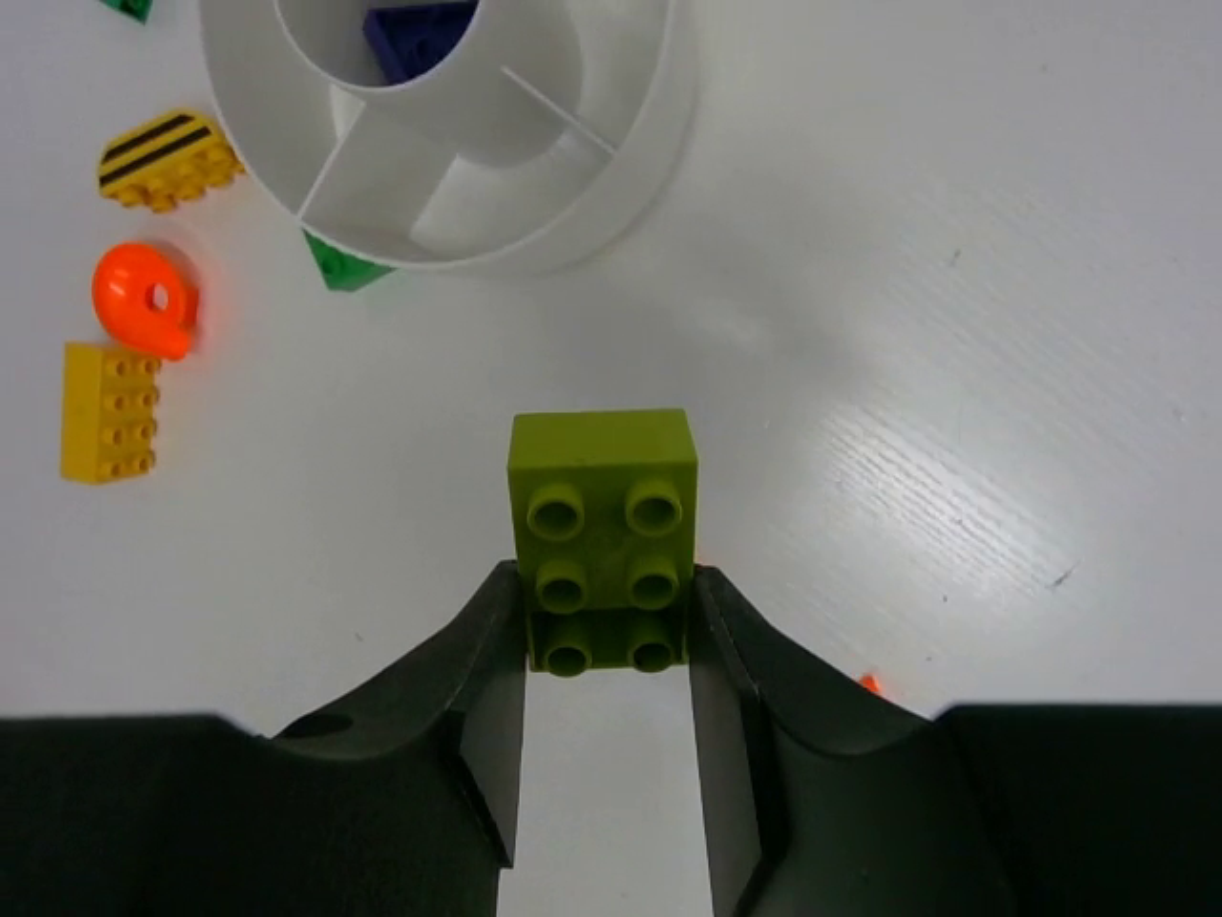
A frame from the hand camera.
**Question:** The lime brick seen at (x=600, y=501) is where the dish seen at (x=634, y=149) needs to go. Does it have to move closer to the camera or farther from the camera?
**Answer:** closer

**Question:** For the lime brick seen at (x=600, y=501) to reach the dish seen at (x=634, y=149), which vertical direction in the image does it need to move?
**Answer:** up

**Question:** At a 2 centimetres opening, is the lime brick seen at (x=600, y=501) too wide for the gripper fingers? (yes/no)
**Answer:** yes

